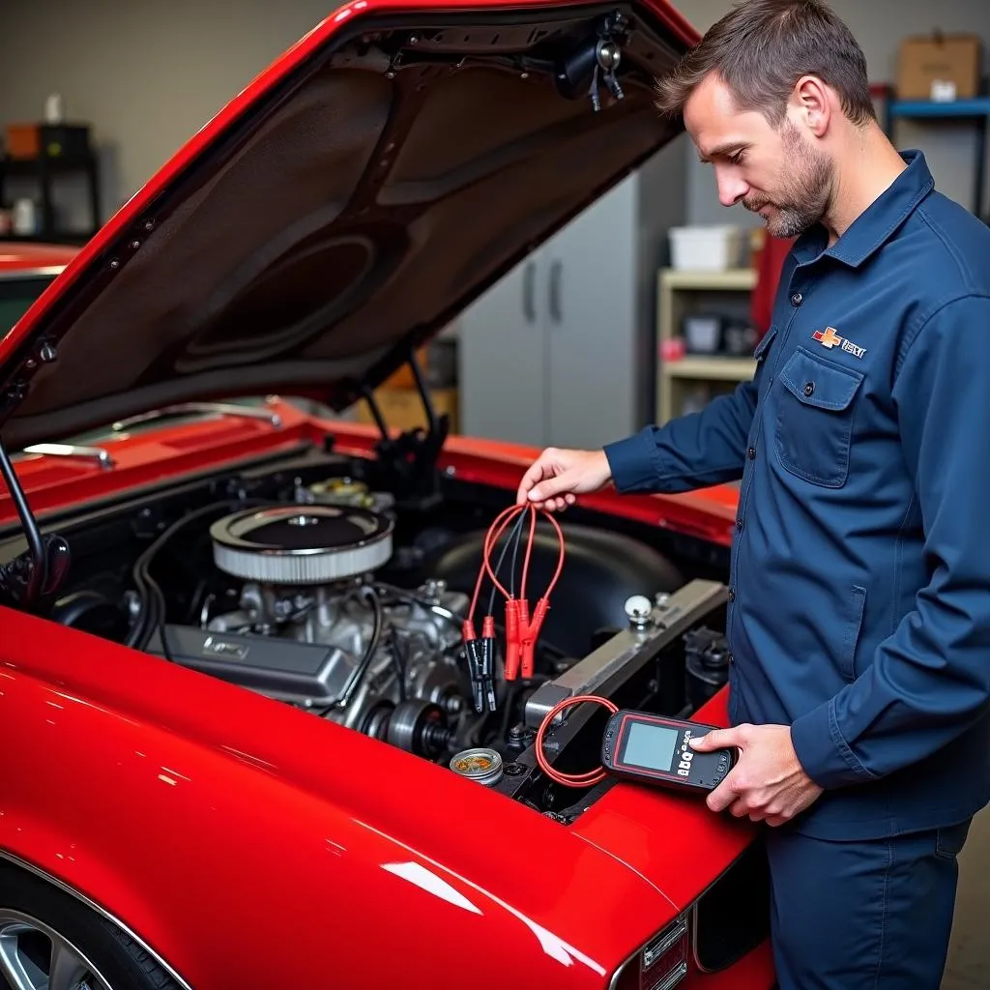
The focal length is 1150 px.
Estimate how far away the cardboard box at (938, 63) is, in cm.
492.2
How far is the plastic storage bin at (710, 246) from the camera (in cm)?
542.2
